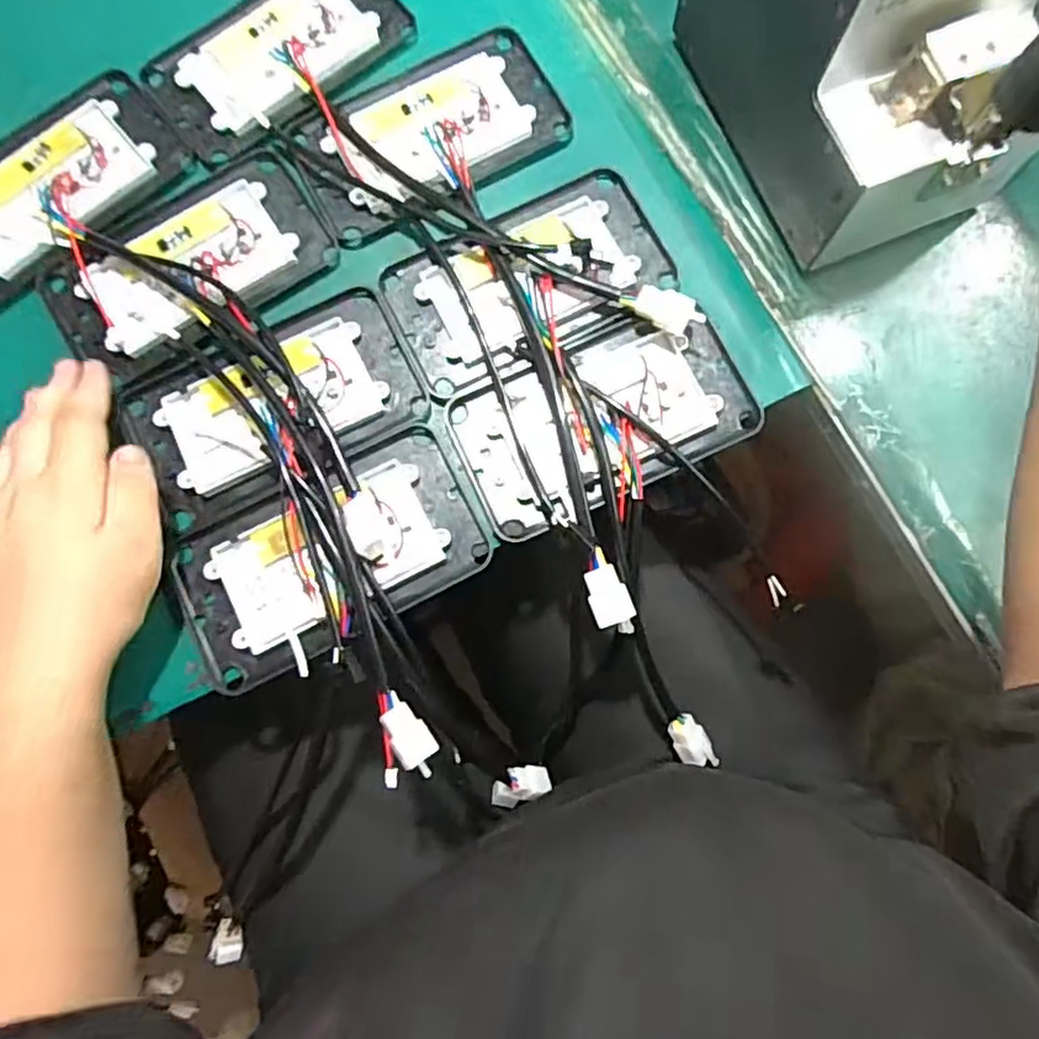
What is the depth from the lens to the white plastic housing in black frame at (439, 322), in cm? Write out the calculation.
Edges: (405, 340), (648, 225)
True size across the line of sight ≈ 15.1 cm
Size in pixels = sqrt((648 - 405)^2 + (340 - 225)^2) = 269 px
Focal length ≈ 690 px
Depth = focal length * true size / size in pixels = 690 * 15.1 / 269 = 38.7 cm
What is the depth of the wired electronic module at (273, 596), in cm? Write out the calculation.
Edges: (187, 625), (461, 486)
True size across the line of sight ≈ 16.1 cm
Size in pixels = sqrt((461 - 187)^2 + (625 - 486)^2) = 307 px
Depth = focal length * true size / size in pixels = 690 * 16.1 / 307 = 36.2 cm
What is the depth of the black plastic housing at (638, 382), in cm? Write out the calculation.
Edges: (474, 481), (732, 364)
True size across the line of sight ≈ 15.2 cm
Size in pixels = sqrt((732 - 474)^2 + (481 - 364)^2) = 283 px
Depth = focal length * true size / size in pixels = 690 * 15.2 / 283 = 37.1 cm
